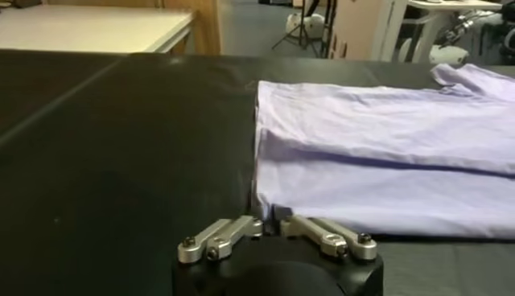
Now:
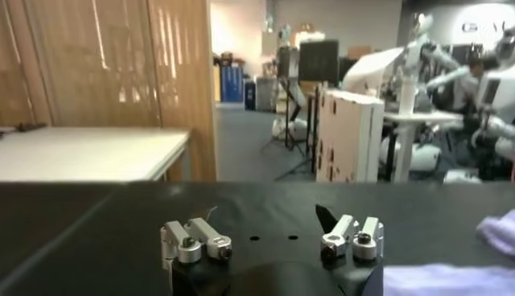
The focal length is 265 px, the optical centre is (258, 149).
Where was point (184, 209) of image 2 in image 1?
[184, 75]
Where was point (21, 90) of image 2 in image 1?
out of view
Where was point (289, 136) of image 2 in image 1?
[303, 32]
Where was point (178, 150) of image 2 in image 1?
[181, 30]
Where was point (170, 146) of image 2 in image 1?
[172, 25]
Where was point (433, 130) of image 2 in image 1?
[464, 26]
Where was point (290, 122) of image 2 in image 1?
[306, 17]
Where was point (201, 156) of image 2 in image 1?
[206, 41]
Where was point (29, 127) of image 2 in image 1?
[24, 4]
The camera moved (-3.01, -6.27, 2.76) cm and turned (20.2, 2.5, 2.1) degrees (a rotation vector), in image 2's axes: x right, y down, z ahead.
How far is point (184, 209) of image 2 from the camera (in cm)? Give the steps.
In image 1: (184, 75)
Lens distortion: small
Without the rotation = (184, 75) rotated by (-20.2, -2.5, -2.1) degrees = (173, 173)
Shift in y = 173 - 209 = -36 px
Pixels from centre = 173 - 149 = 24 px
Depth = (focal length * move down - pixels from centre * move ahead) / shift = (265 * (-6.27) - 24 * 2.76) / (-36) = (-1661.55 - 66.24) / (-36) = -1727.79 / (-36) = 48.0 cm
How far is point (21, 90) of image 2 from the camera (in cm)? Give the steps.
In image 1: out of view, so can't triangulate
Depth ≈ 123.6 cm
